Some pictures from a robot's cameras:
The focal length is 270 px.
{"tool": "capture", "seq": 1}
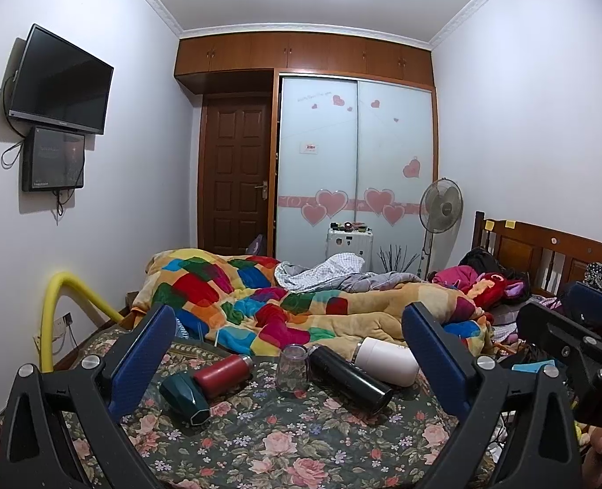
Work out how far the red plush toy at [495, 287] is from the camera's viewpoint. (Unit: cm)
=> 100.3
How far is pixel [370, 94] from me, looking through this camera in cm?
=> 218.2
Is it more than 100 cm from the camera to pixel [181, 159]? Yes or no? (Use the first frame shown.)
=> yes
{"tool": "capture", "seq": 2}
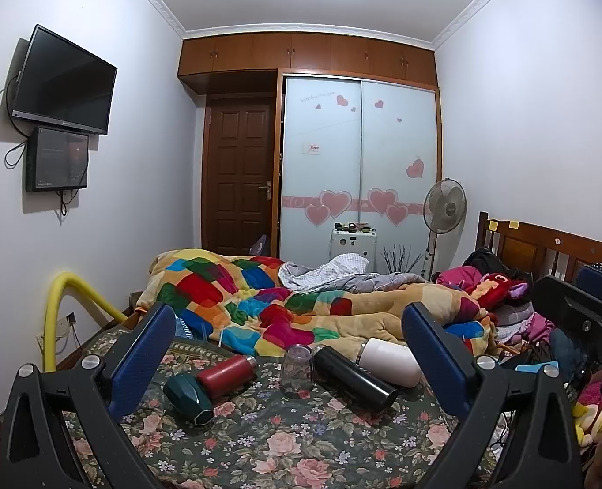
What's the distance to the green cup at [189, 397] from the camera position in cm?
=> 38.1
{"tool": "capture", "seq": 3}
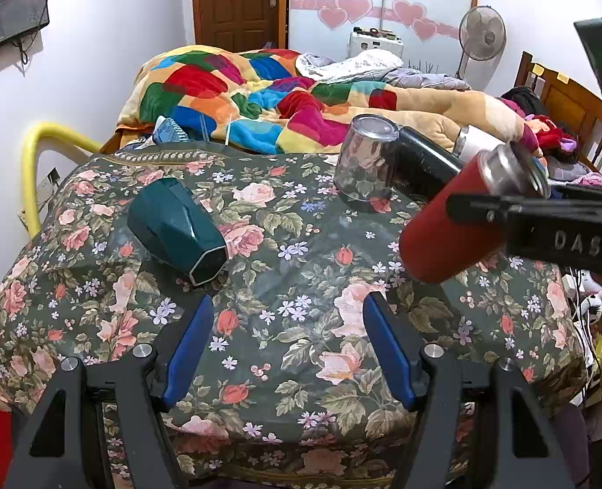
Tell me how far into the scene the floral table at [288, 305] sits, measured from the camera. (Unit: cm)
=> 22.9
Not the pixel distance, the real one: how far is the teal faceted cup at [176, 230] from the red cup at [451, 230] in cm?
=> 20.1
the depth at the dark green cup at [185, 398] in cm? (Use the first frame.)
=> 37.7
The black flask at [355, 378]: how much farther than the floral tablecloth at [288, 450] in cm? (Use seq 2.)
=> 11.5
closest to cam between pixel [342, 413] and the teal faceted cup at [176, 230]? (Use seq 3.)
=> pixel [342, 413]
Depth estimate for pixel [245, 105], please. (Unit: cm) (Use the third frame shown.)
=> 67.3
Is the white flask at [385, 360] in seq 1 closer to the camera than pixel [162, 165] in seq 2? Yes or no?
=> yes
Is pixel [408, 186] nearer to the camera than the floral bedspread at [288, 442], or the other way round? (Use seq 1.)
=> floral bedspread at [288, 442]
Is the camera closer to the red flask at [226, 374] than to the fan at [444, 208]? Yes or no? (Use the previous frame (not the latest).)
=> yes
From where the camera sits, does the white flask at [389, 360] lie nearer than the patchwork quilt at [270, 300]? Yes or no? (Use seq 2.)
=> yes
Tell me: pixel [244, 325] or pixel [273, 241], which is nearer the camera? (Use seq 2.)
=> pixel [244, 325]
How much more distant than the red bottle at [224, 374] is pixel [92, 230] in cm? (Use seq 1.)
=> 81.2
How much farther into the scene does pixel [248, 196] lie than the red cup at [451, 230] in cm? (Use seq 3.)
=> 15.6
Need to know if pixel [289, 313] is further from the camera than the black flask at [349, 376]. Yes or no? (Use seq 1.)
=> yes
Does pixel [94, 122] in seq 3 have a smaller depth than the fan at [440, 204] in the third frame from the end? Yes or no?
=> yes
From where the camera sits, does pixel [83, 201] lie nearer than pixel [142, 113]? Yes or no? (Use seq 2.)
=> yes
